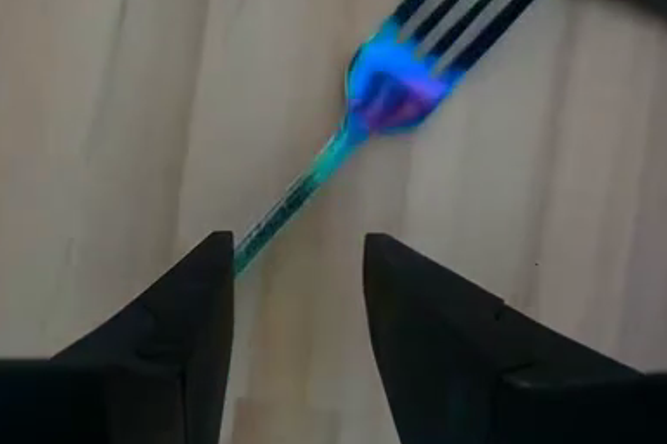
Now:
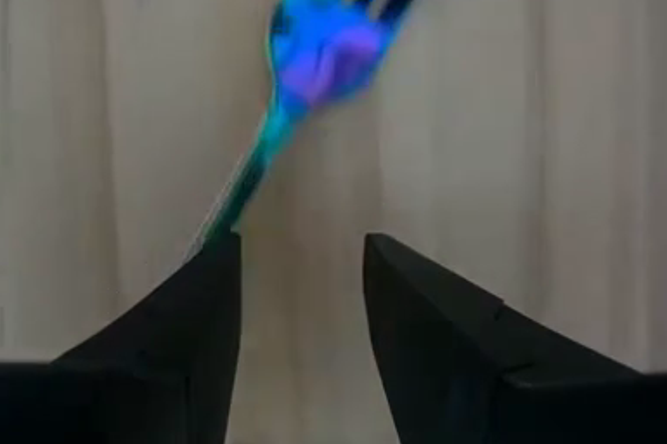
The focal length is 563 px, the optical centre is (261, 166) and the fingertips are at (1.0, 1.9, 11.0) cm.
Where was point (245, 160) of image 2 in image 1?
[302, 178]
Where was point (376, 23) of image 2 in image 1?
[444, 72]
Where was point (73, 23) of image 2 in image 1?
[179, 27]
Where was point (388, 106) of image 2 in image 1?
[423, 151]
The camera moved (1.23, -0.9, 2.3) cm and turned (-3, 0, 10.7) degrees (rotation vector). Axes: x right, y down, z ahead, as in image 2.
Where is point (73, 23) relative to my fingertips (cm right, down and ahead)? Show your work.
Same point in image 1: (179, 27)
Lens distortion: small
Corrected for the turn = (179, 27) rotated by (3, 0, -10.7) degrees = (150, 13)
Shift in x = 150 − 73 = 77 px
Pixels from centre = 150 − 261 = -111 px
Depth = (focal length × move right − pixels from centre × move ahead) / shift = (563 × 1.23 − (-111) × 2.3) / 77 = (692.49 − (-255.3)) / 77 = 947.79 / 77 = 12.3 cm
Right of the camera = (x − centre x) × depth / focal length = (73 − 261) × 12.3 / 563 = -4.1 cm
Down from the camera = (y − centre y) × depth / focal length = (23 − 166) × 12.3 / 563 = -3.1 cm
Offset = (right, down, depth) − fingertips = (-4.1, -3.1, 12.3) − (1.0, 1.9, 11.0) = (-5.1, -5.0, 1.3) cm
Between the fingers? no
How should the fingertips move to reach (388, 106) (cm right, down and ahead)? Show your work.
Same point in image 1: (423, 151)
Lens distortion: small
Corrected for the turn = (423, 151) rotated by (3, 0, -10.7) degrees = (415, 92)
Shift in x = 415 − 388 = 27 px
Pixels from centre = 415 − 261 = 154 px
Depth = (focal length × move right − pixels from centre × move ahead) / shift = (563 × 1.23 − 154 × 2.3) / 27 = (692.49 − 354.2) / 27 = 338.29 / 27 = 12.5 cm
Right of the camera = (x − centre x) × depth / focal length = (388 − 261) × 12.5 / 563 = 2.8 cm
Down from the camera = (y − centre y) × depth / focal length = (106 − 166) × 12.5 / 563 = -1.3 cm
Offset = (right, down, depth) − fingertips = (2.8, -1.3, 12.5) − (1.0, 1.9, 11.0) = (1.8, -3.2, 1.5) cm
Between the fingers? no
